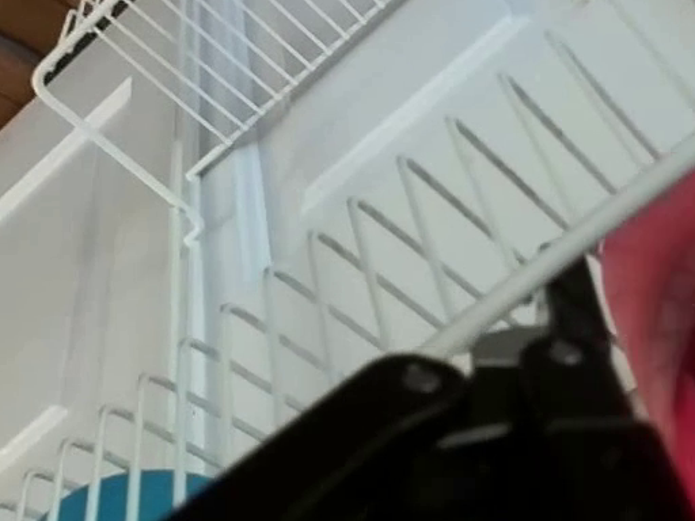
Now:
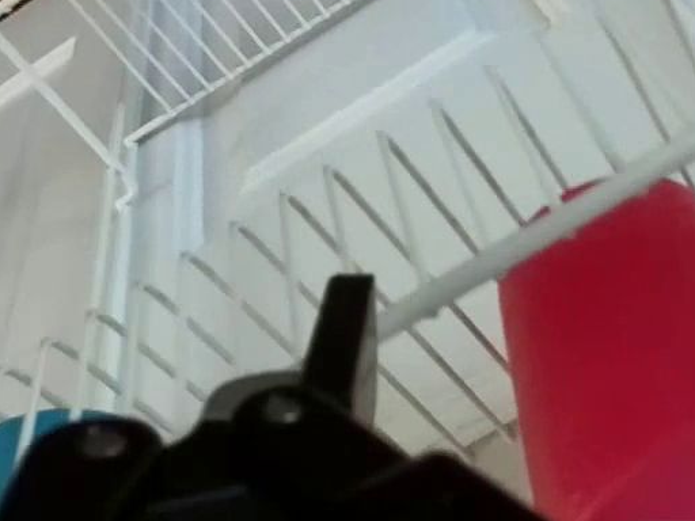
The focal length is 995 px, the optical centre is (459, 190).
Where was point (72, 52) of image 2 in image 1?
[129, 93]
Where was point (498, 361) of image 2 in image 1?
hidden
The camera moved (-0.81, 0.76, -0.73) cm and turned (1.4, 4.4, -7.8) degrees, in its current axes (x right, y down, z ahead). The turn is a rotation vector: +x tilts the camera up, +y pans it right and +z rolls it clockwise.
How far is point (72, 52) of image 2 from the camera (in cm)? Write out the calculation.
In image 1: (129, 93)
Lens distortion: small
Without the rotation = (129, 93) rotated by (-1.4, -4.4, 7.8) degrees = (58, 65)
Parallax in x = 58 - 72 = -14 px
Pixels from centre = 58 - 459 = -401 px
Depth = (focal length × move right - pixels from centre × move ahead) / parallax = (995 × (-0.81) - (-401) × (-0.73)) / (-14) = (-805.95 - 292.73) / (-14) = -1098.68 / (-14) = 78.5 cm
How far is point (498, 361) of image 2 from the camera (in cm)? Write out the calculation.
In image 1: hidden, so can't triangulate
Depth by eye ≈ 31.6 cm
